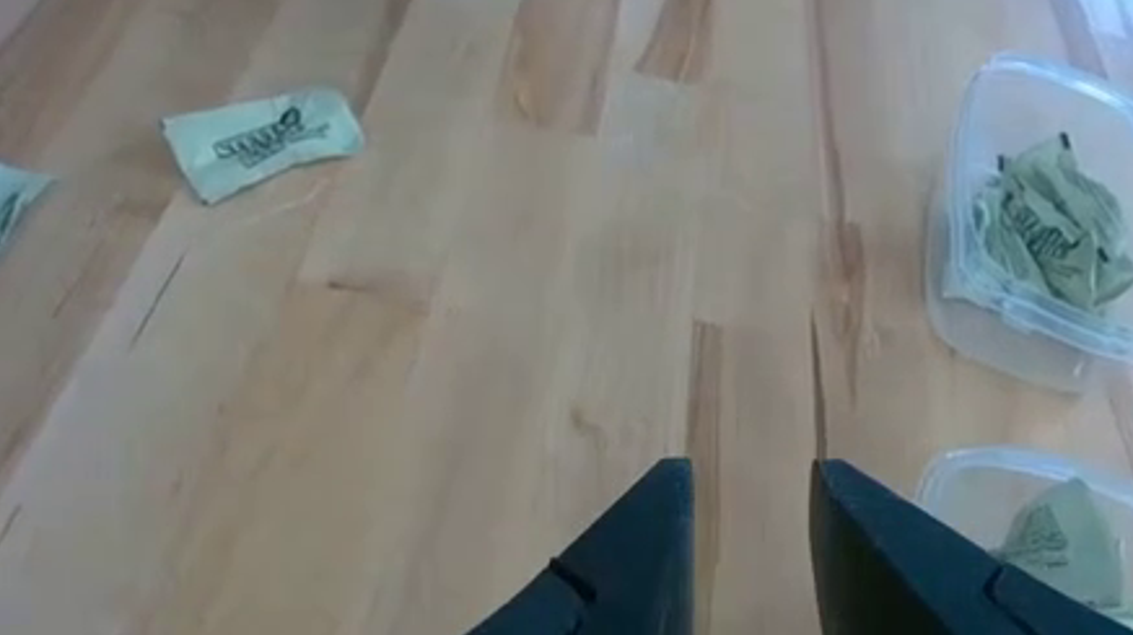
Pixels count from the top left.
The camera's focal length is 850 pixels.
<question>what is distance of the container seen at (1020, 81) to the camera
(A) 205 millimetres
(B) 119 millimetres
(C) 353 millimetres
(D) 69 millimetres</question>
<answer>(C)</answer>
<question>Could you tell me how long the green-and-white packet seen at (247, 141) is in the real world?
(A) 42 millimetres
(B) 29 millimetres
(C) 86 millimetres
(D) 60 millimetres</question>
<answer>(D)</answer>
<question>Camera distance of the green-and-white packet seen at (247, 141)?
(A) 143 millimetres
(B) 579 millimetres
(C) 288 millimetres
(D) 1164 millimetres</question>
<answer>(C)</answer>
